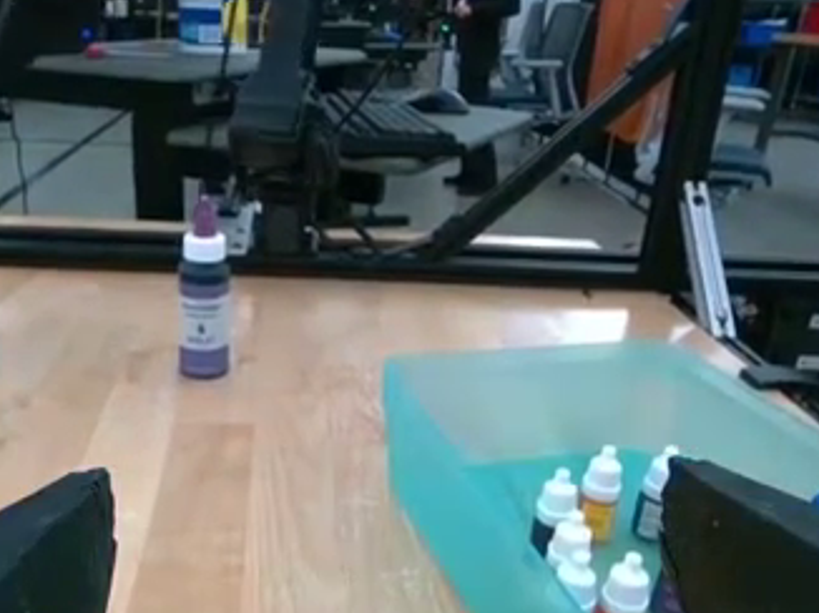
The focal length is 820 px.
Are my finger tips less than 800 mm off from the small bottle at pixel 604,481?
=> yes
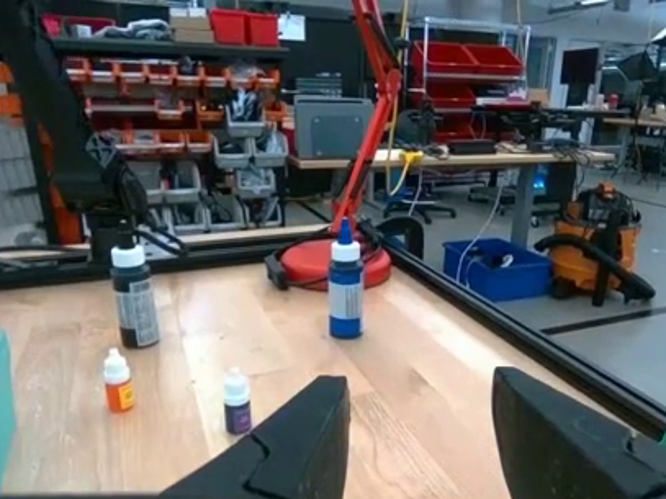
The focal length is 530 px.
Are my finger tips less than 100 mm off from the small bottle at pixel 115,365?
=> no
